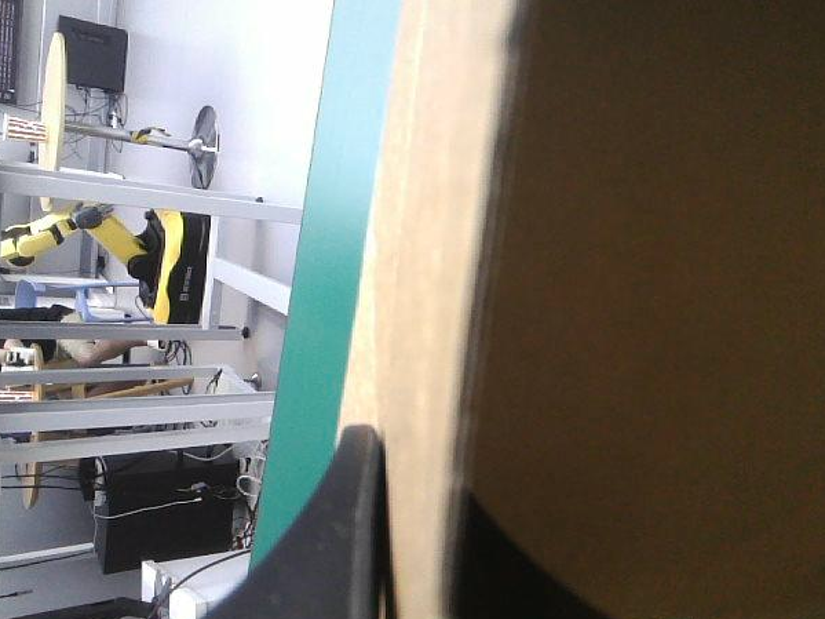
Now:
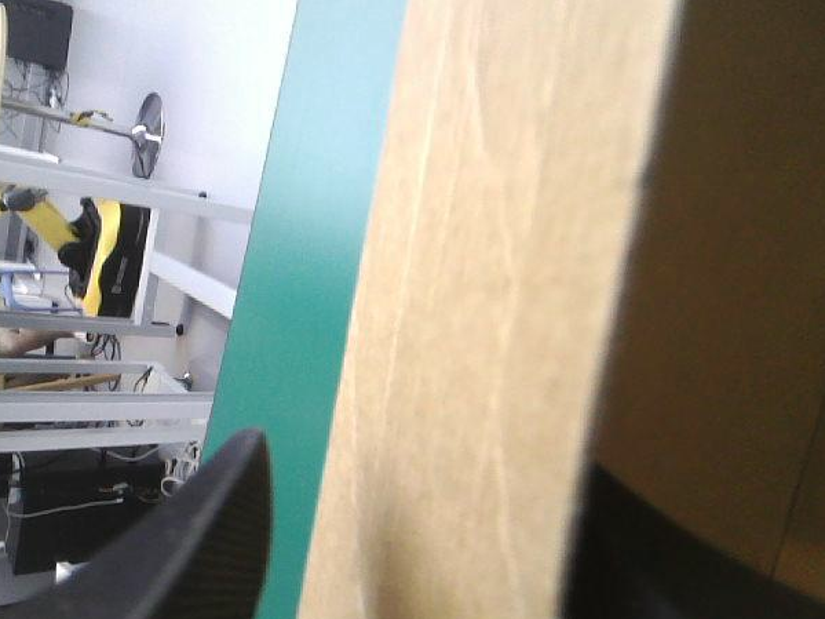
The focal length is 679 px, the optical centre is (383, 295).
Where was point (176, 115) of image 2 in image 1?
[229, 126]
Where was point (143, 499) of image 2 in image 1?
[221, 498]
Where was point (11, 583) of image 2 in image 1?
[102, 582]
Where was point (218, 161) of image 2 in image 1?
[272, 166]
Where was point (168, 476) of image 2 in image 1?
[243, 474]
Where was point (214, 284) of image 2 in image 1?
[274, 285]
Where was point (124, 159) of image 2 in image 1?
[183, 172]
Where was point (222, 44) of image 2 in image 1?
[269, 51]
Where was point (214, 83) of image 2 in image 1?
[263, 89]
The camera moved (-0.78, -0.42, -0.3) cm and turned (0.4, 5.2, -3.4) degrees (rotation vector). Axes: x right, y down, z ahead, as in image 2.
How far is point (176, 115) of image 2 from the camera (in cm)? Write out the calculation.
Match in image 1: (229, 126)
Lens distortion: small
Corrected for the turn = (229, 126) rotated by (-0.4, -5.2, 3.4) degrees = (174, 116)
Shift in x = 174 - 176 = -2 px, too small to triangulate
Estimated depth ≈ 254.9 cm
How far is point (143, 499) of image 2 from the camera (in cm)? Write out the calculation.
Match in image 1: (221, 498)
Lens distortion: small
Corrected for the turn = (221, 498) rotated by (-0.4, -5.2, 3.4) degrees = (141, 497)
Shift in x = 141 - 143 = -2 px, too small to triangulate
Estimated depth ≈ 231.4 cm
